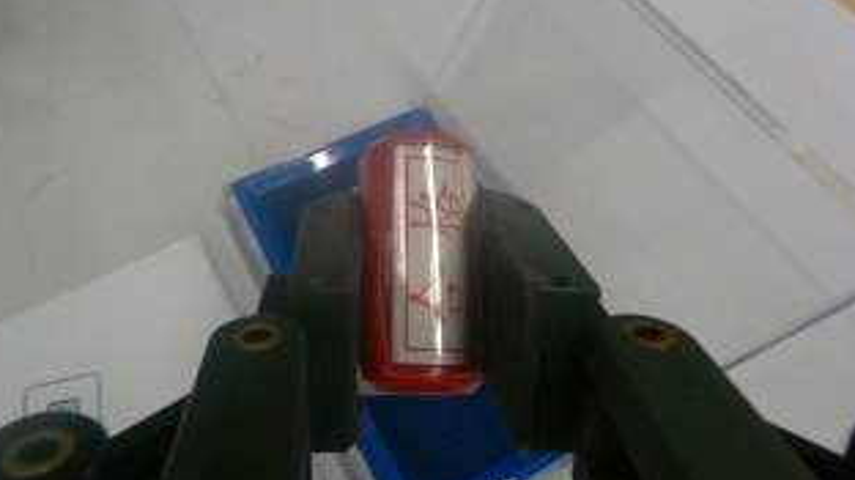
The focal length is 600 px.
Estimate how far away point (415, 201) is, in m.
0.094
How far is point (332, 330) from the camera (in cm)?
7.6
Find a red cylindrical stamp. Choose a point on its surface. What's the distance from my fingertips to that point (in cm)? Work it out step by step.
Where the fingertips would meet: pixel (410, 242), depth ≈ 11.2 cm
Red cylindrical stamp: pixel (417, 176), depth ≈ 9.6 cm
Forward = object depth - fingertip depth = 9.6 - 11.2 = -1.6 cm
Right of the fingertips ≈ 0.0 cm
Down from the fingertips ≈ -1.1 cm
Straight-line distance = √(forward² + right² + down²) = √((-1.6)² + 0.0² + (-1.1)²) = 1.9 cm
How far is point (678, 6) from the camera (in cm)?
29.9
